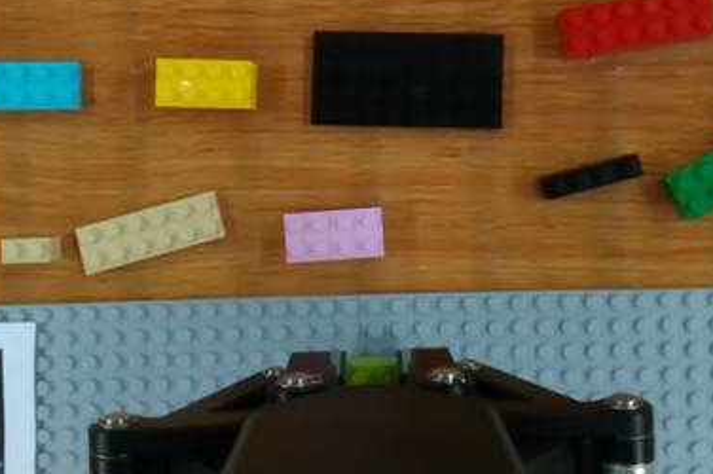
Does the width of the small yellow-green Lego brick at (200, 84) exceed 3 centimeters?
no
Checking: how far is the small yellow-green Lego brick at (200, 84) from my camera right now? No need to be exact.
0.28 meters
